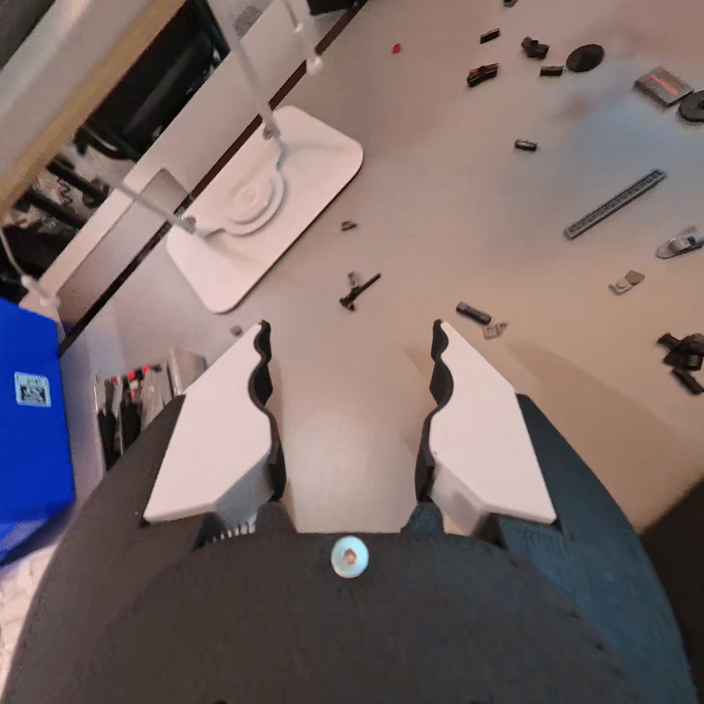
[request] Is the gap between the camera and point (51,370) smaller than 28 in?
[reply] Yes.
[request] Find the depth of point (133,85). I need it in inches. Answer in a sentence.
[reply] The depth of point (133,85) is 34.7 in.
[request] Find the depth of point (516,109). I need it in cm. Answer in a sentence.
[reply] Looking through the camera, point (516,109) is about 24.3 cm away.
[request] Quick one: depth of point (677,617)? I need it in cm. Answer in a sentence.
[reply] Along the camera's viewing axis, point (677,617) is 13.0 cm out.
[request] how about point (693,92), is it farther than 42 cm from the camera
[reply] No.
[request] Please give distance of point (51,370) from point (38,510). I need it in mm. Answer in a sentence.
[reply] Between point (51,370) and point (38,510), the distance is 178 mm.
